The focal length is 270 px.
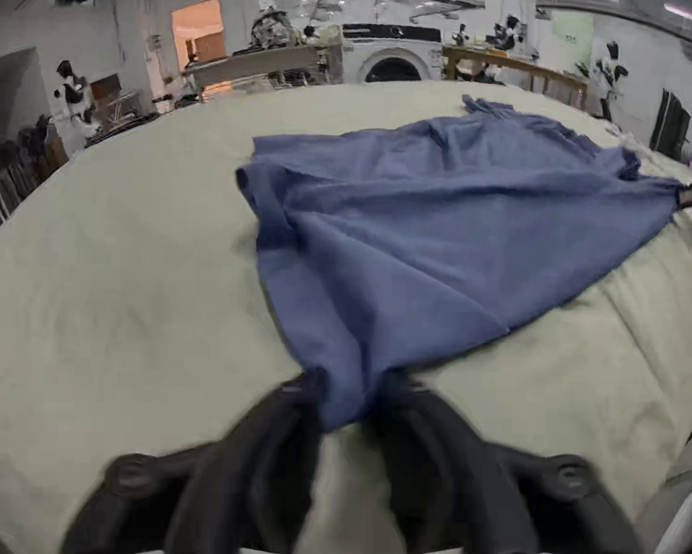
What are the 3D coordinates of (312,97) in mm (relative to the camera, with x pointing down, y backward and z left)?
(-445, -566, 85)

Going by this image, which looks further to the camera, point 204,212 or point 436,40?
point 436,40

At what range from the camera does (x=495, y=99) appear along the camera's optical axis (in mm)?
593

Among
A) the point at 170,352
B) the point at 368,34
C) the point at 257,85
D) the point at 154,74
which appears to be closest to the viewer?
the point at 170,352

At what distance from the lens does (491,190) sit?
0.205 meters

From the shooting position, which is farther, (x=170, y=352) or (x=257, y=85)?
(x=257, y=85)

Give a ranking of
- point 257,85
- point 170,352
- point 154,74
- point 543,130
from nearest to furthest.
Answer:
1. point 170,352
2. point 543,130
3. point 257,85
4. point 154,74

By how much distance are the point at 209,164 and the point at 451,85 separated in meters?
0.900

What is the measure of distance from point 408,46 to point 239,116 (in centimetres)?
121.6

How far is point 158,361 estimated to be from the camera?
120mm

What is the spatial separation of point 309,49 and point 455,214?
147.7 centimetres

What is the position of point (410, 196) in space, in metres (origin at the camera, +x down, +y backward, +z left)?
(-0.064, -0.205, -0.052)

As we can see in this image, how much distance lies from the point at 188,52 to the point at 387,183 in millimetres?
6946

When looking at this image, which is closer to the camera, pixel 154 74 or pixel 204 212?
pixel 204 212

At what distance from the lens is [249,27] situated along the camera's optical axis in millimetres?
3656

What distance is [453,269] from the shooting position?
5.46 inches

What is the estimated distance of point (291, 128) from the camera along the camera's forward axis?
14.46 inches

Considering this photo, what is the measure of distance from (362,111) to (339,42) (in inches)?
42.92

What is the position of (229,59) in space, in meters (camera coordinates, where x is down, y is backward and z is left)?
(-1.100, -0.988, 0.606)

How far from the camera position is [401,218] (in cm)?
20.0

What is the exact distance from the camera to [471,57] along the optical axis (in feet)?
3.774

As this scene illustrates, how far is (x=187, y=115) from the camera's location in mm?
568

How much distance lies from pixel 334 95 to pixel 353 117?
26.4cm
